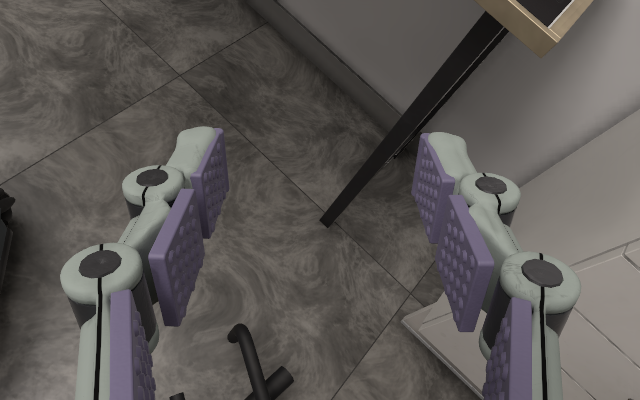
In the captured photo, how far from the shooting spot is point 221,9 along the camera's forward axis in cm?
135.4

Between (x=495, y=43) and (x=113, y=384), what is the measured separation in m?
0.987

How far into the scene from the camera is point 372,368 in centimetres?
105.1

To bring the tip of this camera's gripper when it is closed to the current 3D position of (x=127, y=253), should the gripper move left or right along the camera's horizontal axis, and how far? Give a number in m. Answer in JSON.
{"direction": "left", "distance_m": 0.039}

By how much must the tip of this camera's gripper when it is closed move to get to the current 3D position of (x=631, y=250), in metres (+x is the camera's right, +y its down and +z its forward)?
(0.348, 0.060, 0.391)

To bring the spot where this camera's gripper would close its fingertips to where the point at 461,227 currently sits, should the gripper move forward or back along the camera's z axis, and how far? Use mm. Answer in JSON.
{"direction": "back", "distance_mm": 31}

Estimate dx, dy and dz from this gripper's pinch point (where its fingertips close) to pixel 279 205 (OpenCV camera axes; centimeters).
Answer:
(-9.8, 1.7, 101.0)

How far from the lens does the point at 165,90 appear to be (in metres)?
1.187

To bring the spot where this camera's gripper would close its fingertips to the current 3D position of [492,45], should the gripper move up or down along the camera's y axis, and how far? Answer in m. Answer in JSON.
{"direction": "up", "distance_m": 0.299}

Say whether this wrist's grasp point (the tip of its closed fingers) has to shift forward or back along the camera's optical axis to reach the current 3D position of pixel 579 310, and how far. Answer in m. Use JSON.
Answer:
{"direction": "forward", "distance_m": 0.496}

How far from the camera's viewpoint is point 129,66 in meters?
1.184

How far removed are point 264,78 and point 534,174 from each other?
73.6cm

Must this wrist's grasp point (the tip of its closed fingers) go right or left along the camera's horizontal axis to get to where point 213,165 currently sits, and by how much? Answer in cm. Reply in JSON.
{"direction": "left", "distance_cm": 3.0}

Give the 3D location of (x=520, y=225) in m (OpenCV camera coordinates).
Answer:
(0.393, 0.050, 0.931)

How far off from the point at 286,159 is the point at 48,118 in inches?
21.62

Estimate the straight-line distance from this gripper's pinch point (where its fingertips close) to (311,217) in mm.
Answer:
1024

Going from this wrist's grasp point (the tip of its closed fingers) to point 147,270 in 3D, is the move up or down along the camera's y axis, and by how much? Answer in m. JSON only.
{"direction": "down", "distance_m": 0.020}

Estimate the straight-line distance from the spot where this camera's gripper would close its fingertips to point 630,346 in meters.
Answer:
0.655

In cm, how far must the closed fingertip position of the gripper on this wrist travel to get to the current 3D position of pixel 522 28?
44.3

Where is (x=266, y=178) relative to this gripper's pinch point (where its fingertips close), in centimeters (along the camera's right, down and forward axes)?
(-13.2, -4.9, 103.0)
